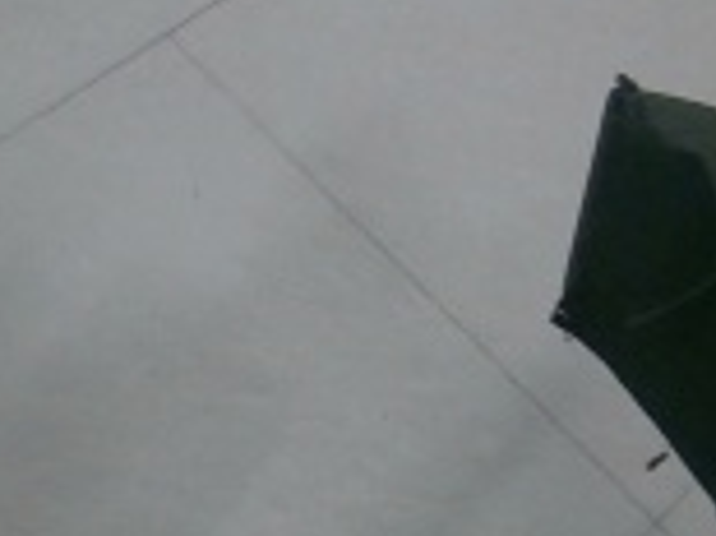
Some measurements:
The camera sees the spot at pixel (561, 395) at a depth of 13.9 cm.
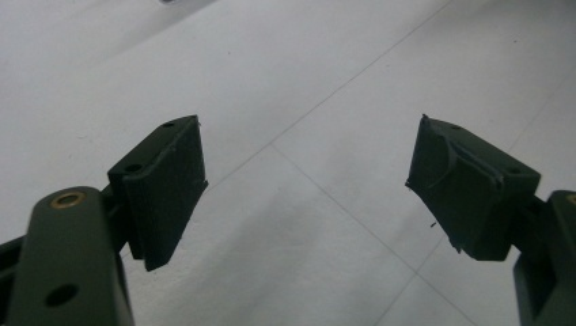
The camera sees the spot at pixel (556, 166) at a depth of 14.9 cm.
